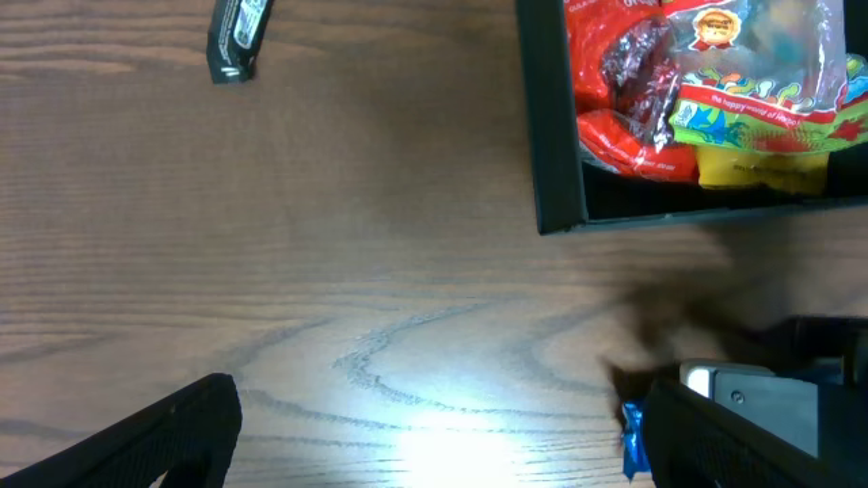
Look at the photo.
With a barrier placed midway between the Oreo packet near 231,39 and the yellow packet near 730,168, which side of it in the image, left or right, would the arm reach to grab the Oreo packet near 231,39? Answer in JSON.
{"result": "left"}
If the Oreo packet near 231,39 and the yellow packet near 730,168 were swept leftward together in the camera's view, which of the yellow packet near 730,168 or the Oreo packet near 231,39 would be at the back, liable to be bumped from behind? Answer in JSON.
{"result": "the yellow packet"}
